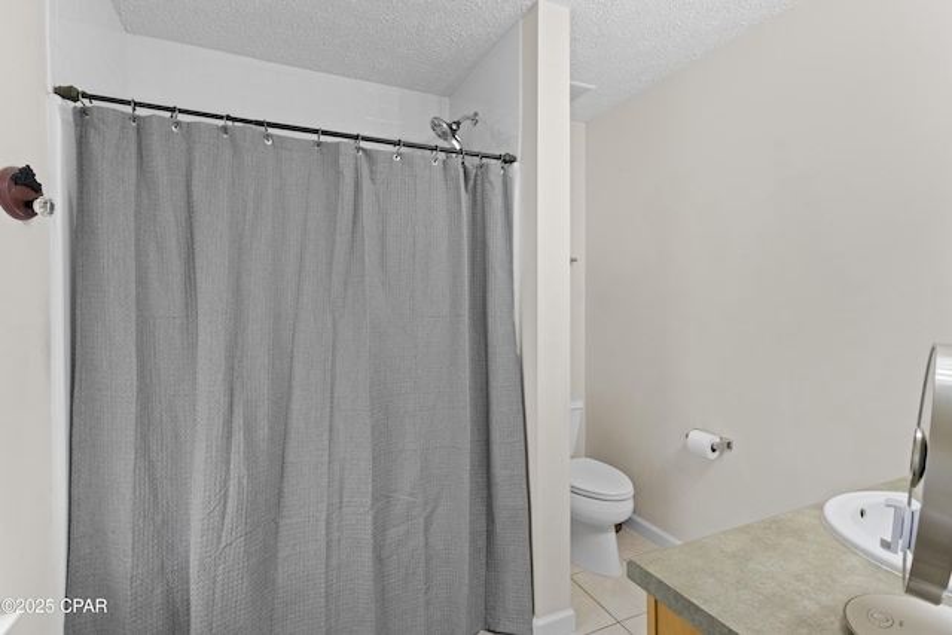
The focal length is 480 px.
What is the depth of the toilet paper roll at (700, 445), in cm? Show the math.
Opposite edges: (685, 438), (719, 451)
Physical size ≈ 16.7 cm
Apparent size = √((719 − 685)² + (451 − 438)²) = 36 px
Depth = focal length × physical size ÷ apparent size = 480 × 16.7 ÷ 36 = 222.7 cm
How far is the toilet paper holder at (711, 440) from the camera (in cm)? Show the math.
Opposite edges: (685, 440), (733, 443)
Physical size ≈ 21.6 cm
Apparent size = √((733 − 685)² + (443 − 440)²) = 48 px
Depth = focal length × physical size ÷ apparent size = 480 × 21.6 ÷ 48 = 216.0 cm
